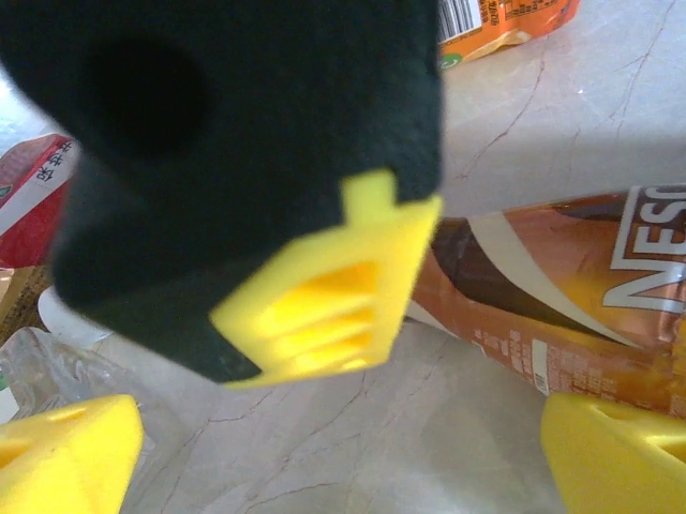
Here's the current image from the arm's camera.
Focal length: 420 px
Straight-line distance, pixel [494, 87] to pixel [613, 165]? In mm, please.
72 mm
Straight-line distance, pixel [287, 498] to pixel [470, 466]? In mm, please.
58 mm
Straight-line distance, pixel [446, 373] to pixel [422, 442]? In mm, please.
23 mm
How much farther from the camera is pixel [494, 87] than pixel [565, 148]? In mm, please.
34 mm
